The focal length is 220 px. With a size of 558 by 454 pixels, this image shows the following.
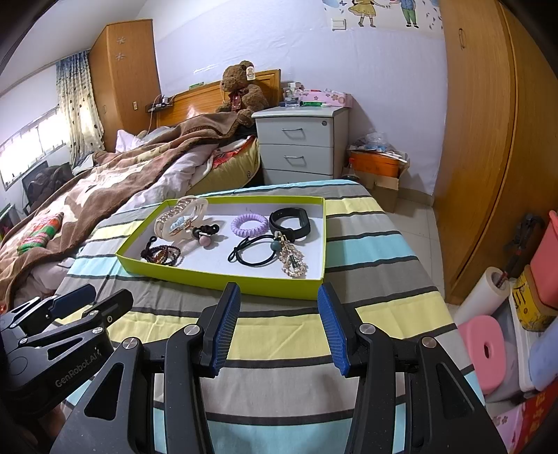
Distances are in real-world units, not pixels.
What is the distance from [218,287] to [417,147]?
1375 mm

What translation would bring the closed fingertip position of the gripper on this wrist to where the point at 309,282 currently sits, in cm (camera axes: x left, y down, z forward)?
(-2.7, 0.6, 5.8)

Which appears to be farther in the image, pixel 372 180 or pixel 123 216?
pixel 372 180

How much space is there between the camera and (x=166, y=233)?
26.4cm

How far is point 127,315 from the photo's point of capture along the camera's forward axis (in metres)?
0.199

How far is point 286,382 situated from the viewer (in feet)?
0.471

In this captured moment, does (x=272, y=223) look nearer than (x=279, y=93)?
Yes

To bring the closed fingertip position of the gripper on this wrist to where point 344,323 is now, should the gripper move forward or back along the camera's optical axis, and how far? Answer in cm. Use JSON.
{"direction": "back", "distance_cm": 4.9}

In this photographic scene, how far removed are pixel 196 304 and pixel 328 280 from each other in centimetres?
14.6

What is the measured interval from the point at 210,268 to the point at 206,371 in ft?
0.643

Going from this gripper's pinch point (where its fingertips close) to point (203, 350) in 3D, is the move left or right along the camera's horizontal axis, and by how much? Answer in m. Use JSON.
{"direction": "left", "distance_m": 0.029}

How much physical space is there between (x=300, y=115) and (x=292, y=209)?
0.739m

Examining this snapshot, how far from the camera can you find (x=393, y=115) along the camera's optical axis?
3.301 feet

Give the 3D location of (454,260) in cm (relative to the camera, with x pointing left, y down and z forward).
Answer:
(-69.5, 9.9, 62.4)

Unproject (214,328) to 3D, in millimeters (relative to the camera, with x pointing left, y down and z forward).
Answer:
(26, 38, 78)

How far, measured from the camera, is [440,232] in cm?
91.3

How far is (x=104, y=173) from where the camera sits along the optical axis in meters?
1.070

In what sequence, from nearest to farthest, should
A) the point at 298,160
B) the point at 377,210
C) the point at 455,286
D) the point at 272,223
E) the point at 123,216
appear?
the point at 272,223 < the point at 377,210 < the point at 123,216 < the point at 455,286 < the point at 298,160

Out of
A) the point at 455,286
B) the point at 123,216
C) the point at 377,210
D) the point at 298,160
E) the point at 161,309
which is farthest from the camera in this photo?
the point at 298,160

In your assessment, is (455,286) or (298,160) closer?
(455,286)

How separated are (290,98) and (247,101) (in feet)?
0.788

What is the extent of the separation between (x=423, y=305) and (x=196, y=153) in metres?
0.939

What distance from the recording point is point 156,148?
40.31 inches

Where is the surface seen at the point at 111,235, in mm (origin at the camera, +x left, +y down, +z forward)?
(338, 2, 341)

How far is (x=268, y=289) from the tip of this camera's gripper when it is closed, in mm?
76

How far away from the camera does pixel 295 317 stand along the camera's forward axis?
7.59 inches

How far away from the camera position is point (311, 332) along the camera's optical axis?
0.178m
